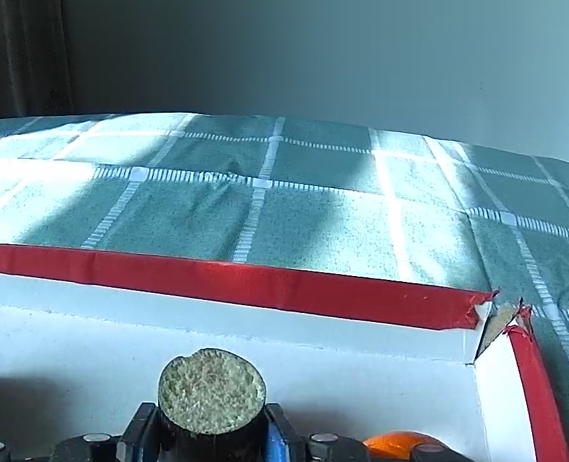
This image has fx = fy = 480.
camera depth of point column 297, row 186 - 34.3 cm
less depth (point column 369, row 183 vs point column 111, row 329) - Point column 111, row 329
point column 403, row 49 range from camera - 87.8 cm
camera range to point column 280, row 87 - 100.0 cm
real distance point column 318, row 353 to point column 418, row 291 - 4.9 cm
line length point column 111, row 329 to point column 297, row 186 - 18.1 cm
